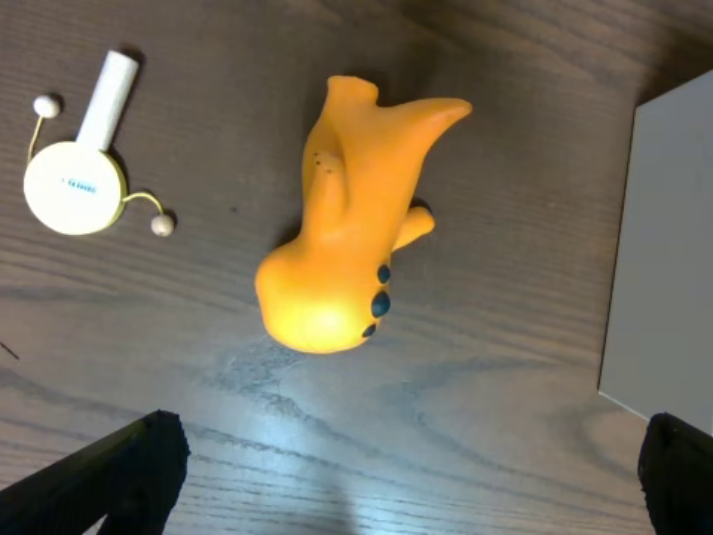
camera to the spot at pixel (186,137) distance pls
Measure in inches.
I'd estimate 11.3in.
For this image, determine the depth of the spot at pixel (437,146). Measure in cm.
It's about 29.2cm away.
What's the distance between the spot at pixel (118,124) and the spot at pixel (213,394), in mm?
approx 164mm
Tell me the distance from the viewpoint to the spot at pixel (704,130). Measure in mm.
Somewhere near 223mm.
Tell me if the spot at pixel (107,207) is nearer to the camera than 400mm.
yes
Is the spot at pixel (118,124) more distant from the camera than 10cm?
yes
